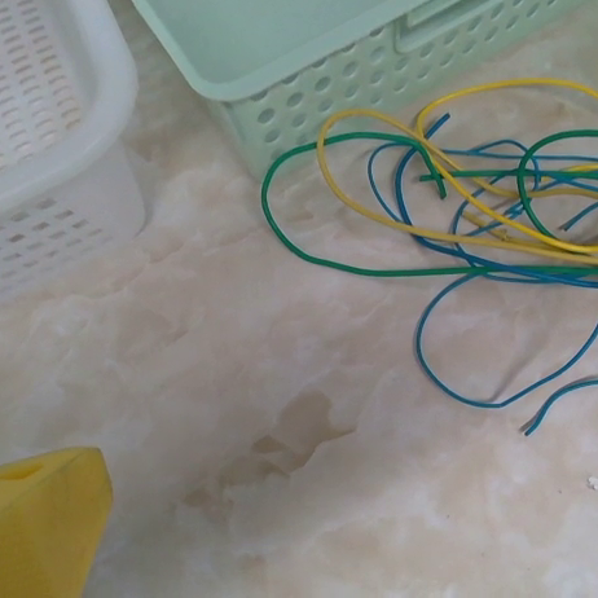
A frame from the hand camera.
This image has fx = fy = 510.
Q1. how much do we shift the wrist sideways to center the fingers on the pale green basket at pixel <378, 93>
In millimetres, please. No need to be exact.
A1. 9 right

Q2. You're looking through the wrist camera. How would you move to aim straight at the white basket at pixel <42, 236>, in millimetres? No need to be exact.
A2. 133 left, 0 up

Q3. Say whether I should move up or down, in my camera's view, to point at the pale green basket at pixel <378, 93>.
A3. up

